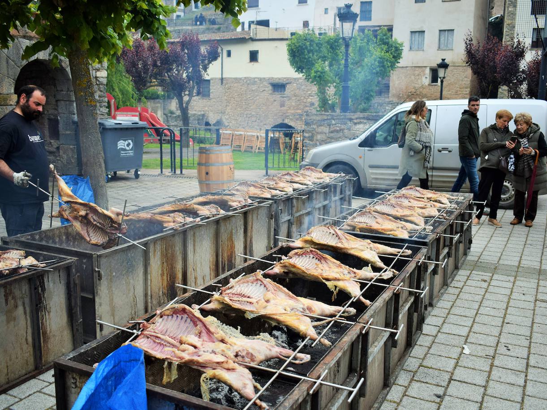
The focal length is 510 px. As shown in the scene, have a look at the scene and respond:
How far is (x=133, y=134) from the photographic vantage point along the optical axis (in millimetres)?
14004

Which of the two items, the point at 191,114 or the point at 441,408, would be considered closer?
the point at 441,408

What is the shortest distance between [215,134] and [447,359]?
29.4m

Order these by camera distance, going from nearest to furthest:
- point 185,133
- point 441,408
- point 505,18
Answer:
point 441,408 → point 185,133 → point 505,18

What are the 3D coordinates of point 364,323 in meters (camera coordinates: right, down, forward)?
(0.58, 0.76, 3.26)

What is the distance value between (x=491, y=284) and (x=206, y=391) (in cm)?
517

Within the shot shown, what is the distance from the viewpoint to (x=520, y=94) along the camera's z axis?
2920cm

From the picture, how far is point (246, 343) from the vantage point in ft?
9.59

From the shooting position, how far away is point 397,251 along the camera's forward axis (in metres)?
4.84

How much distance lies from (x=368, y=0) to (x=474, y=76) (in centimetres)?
1041

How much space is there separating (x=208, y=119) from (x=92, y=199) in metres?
38.3

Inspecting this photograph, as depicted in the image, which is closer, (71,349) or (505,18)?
(71,349)

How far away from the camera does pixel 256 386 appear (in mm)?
2562

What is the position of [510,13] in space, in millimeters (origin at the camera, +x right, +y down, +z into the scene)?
(16260, -13142, 35269)

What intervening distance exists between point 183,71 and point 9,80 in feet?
86.7

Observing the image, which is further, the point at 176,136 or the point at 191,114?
the point at 191,114

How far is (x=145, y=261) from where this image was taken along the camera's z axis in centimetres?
495

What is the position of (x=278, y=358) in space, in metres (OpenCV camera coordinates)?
(0.03, 0.88, 2.95)

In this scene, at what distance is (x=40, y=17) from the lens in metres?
5.84

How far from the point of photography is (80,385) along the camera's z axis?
261 centimetres

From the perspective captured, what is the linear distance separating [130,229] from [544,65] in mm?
13294

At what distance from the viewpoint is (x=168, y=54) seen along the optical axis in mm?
34947

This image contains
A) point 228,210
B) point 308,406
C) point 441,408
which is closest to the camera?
point 308,406
